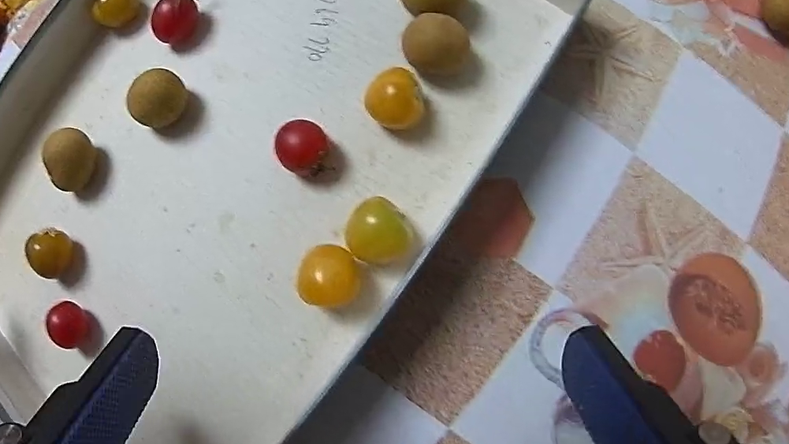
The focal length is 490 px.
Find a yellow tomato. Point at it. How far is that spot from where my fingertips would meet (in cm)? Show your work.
Where the fingertips would meet: at (362, 327), depth ≈ 12.9 cm
Yellow tomato: at (328, 275), depth ≈ 15.7 cm
Forward = object depth − fingertip depth = 15.7 − 12.9 = 2.8 cm
Right of the fingertips ≈ -1.1 cm
Down from the fingertips ≈ -1.0 cm
Total distance = √(forward² + right² + down²) = √(2.8² + (-1.1)² + (-1.0)²) = 3.2 cm
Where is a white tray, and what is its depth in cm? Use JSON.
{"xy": [224, 392], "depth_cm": 17.1}
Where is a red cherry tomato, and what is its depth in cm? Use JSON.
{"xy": [68, 322], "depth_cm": 17.0}
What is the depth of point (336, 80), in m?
0.19
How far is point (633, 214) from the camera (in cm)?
16.7
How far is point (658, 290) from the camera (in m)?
0.16
